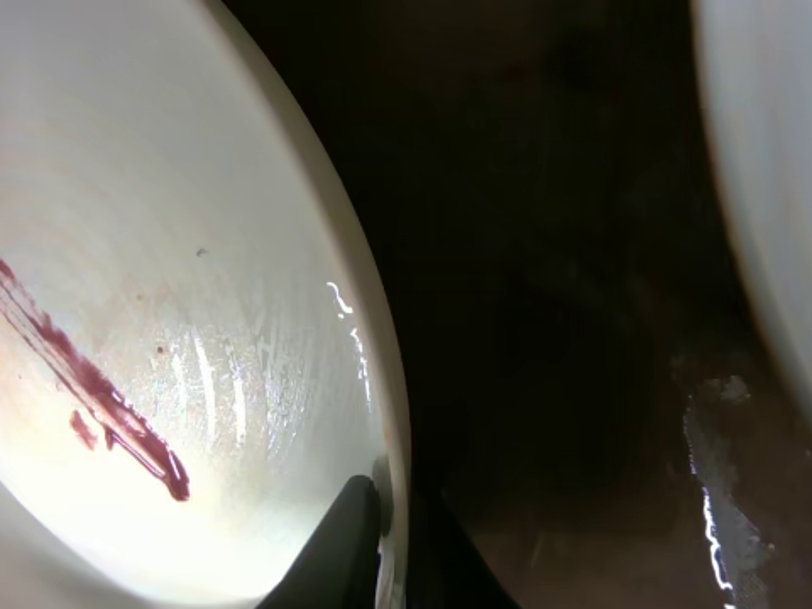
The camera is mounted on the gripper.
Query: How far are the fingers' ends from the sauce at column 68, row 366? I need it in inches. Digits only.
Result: 3.4
